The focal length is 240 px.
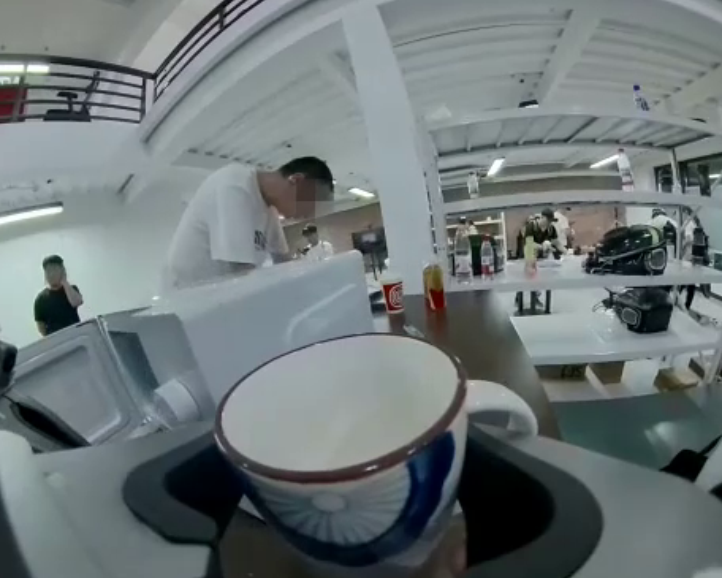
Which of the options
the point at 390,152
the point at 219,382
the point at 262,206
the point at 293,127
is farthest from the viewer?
the point at 293,127

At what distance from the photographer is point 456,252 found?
1.164 m

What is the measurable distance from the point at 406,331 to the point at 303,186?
0.584m

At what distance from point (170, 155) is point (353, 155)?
268.7 centimetres

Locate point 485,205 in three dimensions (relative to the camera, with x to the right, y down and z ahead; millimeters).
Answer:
(574, -397, 1029)

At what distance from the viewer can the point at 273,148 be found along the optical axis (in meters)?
2.869

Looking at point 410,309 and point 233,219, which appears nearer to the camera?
point 233,219

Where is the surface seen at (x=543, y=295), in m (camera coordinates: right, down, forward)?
(2.668, 0.043, 3.032)

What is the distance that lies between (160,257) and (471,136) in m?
3.932

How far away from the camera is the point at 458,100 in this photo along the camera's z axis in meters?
2.248

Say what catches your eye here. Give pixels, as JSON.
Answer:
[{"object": "cup", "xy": [349, 445]}]

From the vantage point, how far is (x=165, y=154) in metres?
1.752

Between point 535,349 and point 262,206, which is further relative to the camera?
point 535,349

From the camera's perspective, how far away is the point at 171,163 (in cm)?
206.8

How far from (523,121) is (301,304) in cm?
137.4

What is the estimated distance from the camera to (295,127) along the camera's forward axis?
2.477 m

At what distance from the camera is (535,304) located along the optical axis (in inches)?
108.08

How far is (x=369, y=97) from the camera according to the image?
3.274 ft
